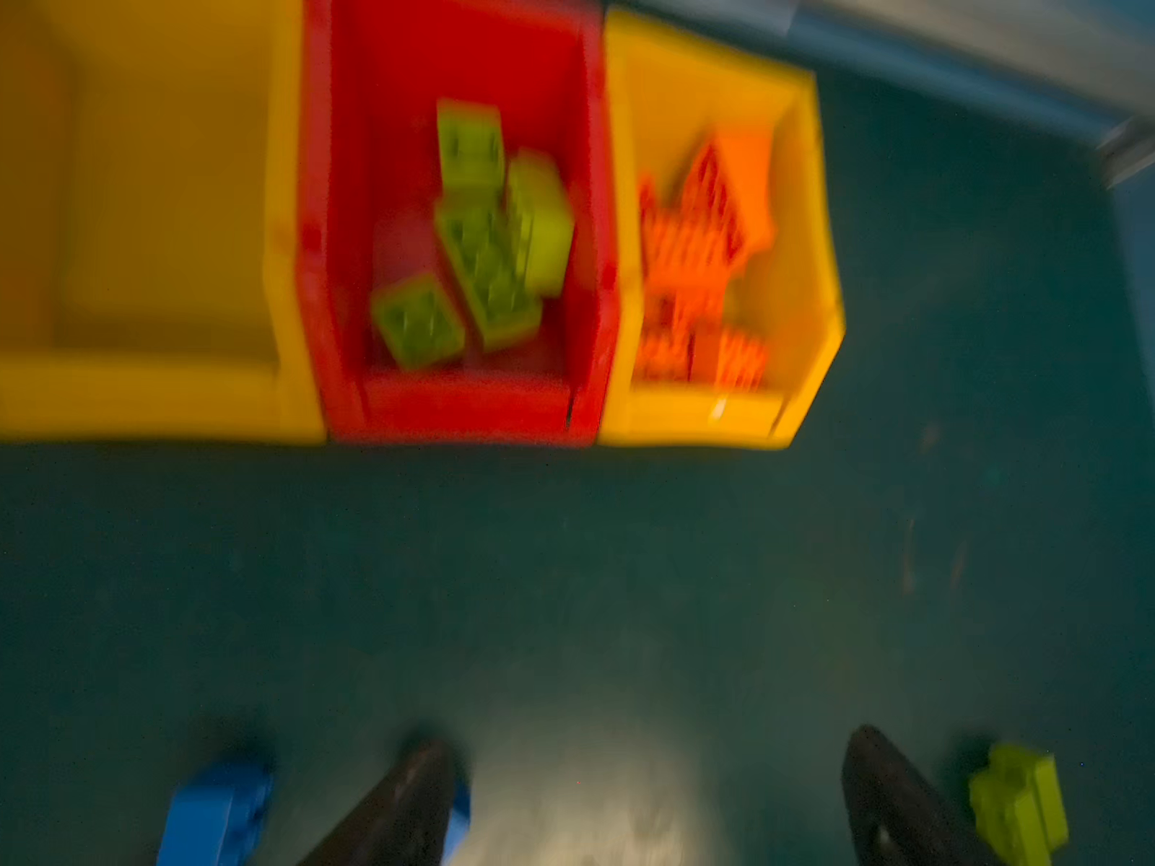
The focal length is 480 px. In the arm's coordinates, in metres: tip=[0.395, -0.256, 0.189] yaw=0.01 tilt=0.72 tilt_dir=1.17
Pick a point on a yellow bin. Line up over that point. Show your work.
Yellow bin: pixel (685, 85)
Where the gripper would land: (527, 632)
Error right in the picture ≈ 0.064 m
Error up in the picture ≈ 0.266 m
Picture right, in the arm's axes = (cos(yaw), sin(yaw)) = (cos(0.01), sin(0.01)) = (1.000, 0.010)
Picture up, in the arm's axes = (-sin(yaw), cos(yaw)) = (-0.010, 1.000)
Move = error right × picture right + error up × picture up = 0.064 × (1.000, 0.010) + 0.266 × (-0.010, 1.000) = (0.061, 0.267) m
New position = tip + move = (0.395, -0.256) + (0.061, 0.267) = (0.456, 0.011) m
Distance to move = √(0.061² + 0.267²) = 0.274 m
Lined up to begin with (within 0.02 m)? 0.274 ≥ 0.02, so no
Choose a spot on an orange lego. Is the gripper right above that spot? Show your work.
Orange lego: pixel (729, 353)
Where the gripper would land: (527, 632)
Error right in the picture ≈ 0.100 m
Error up in the picture ≈ 0.141 m
Picture right, in the arm's axes = (cos(yaw), sin(yaw)) = (cos(0.01), sin(0.01)) = (1.000, 0.010)
Picture up, in the arm's axes = (-sin(yaw), cos(yaw)) = (-0.010, 1.000)
Move = error right × picture right + error up × picture up = 0.100 × (1.000, 0.010) + 0.141 × (-0.010, 1.000) = (0.099, 0.142) m
New position = tip + move = (0.395, -0.256) + (0.099, 0.142) = (0.494, -0.114) m
Distance to move = √(0.099² + 0.142²) = 0.173 m
Lined up (within 0.02 m)? 0.173 ≥ 0.02, so no
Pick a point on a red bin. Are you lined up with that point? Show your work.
Red bin: pixel (392, 55)
Where the gripper would land: (527, 632)
Error right in the picture ≈ -0.078 m
Error up in the picture ≈ 0.256 m
Picture right, in the arm's axes = (cos(yaw), sin(yaw)) = (cos(0.01), sin(0.01)) = (1.000, 0.010)
Picture up, in the arm's axes = (-sin(yaw), cos(yaw)) = (-0.010, 1.000)
Move = error right × picture right + error up × picture up = -0.078 × (1.000, 0.010) + 0.256 × (-0.010, 1.000) = (-0.081, 0.255) m
New position = tip + move = (0.395, -0.256) + (-0.081, 0.255) = (0.314, -0.001) m
Distance to move = √((-0.081)² + 0.255²) = 0.268 m
Lined up (within 0.02 m)? 0.268 ≥ 0.02, so no
